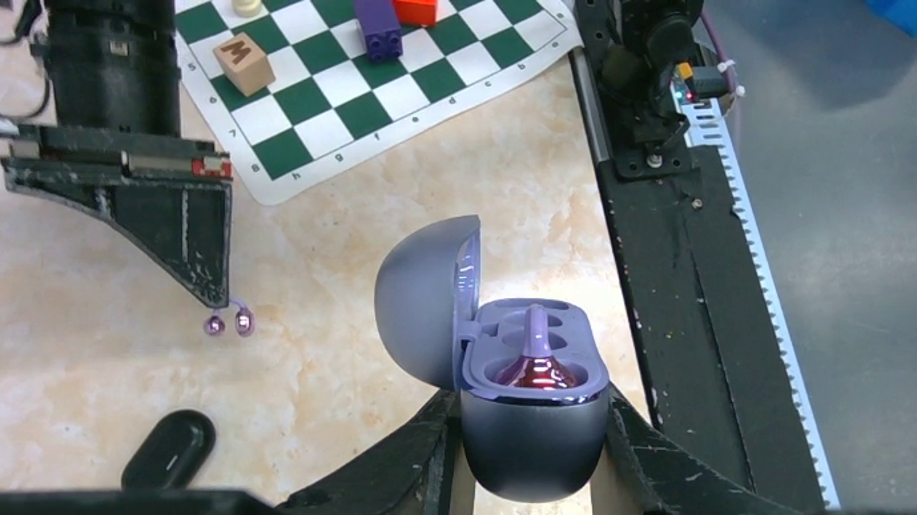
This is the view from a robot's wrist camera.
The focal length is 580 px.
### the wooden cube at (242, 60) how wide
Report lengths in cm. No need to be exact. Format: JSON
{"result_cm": 3}

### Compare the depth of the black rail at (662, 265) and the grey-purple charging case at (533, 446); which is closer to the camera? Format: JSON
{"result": "grey-purple charging case"}

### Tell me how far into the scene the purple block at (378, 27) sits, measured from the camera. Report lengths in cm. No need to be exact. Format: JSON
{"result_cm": 48}

